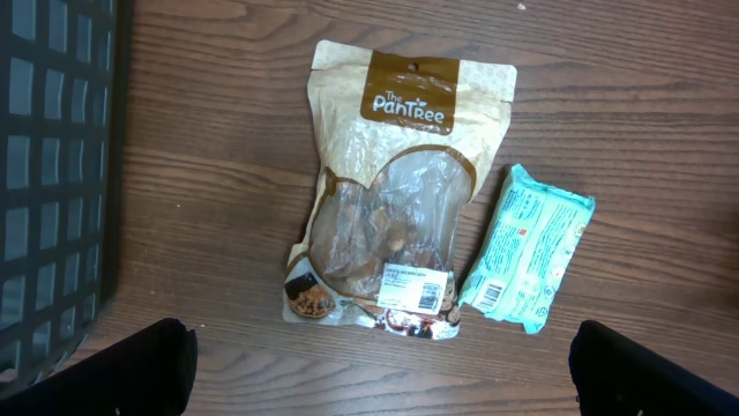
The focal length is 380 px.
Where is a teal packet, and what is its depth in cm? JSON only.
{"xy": [543, 214], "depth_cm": 29.2}
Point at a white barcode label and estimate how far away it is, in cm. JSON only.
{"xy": [489, 296], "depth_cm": 30.4}
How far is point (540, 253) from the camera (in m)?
0.301
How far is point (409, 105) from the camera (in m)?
0.279
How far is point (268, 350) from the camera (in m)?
0.330
